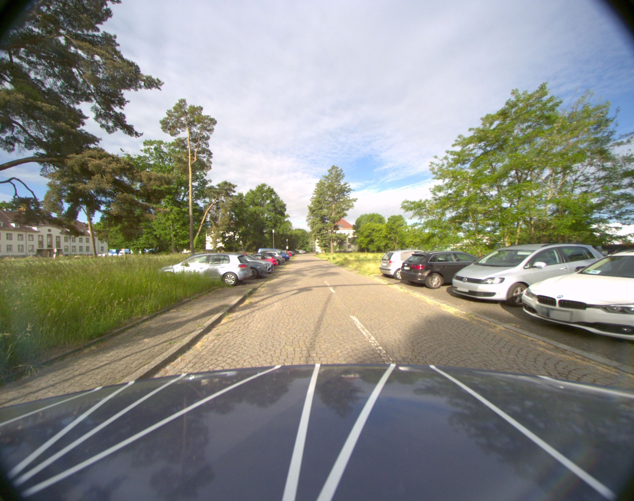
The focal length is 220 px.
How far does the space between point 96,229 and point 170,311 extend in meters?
61.7

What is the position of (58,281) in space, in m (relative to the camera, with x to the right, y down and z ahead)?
(-5.59, 0.62, 4.79)

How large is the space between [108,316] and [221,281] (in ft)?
15.7

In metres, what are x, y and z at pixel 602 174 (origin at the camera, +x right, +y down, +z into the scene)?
(15.26, -4.24, 11.98)

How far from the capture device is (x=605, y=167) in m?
12.3

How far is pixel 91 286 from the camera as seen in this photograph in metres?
4.78

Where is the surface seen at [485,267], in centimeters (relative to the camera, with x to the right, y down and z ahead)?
(542, 48, 721)

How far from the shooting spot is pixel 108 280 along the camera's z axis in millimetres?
5461

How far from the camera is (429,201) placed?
13993 mm

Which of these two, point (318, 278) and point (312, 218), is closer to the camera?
point (318, 278)

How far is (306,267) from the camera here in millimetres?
21157

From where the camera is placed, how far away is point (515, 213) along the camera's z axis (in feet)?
39.7

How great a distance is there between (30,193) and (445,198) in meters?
21.0

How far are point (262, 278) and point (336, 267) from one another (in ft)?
32.5

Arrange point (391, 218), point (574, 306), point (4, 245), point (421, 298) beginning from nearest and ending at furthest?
point (574, 306) → point (421, 298) → point (391, 218) → point (4, 245)

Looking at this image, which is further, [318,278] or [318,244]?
[318,244]

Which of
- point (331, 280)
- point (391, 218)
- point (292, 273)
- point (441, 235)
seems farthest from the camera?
point (391, 218)

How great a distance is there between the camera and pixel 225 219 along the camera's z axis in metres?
57.1

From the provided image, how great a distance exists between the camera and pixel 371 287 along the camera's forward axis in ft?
33.4

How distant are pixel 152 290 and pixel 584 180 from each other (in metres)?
21.5

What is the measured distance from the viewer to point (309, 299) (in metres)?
7.72

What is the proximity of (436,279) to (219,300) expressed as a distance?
7.79 metres
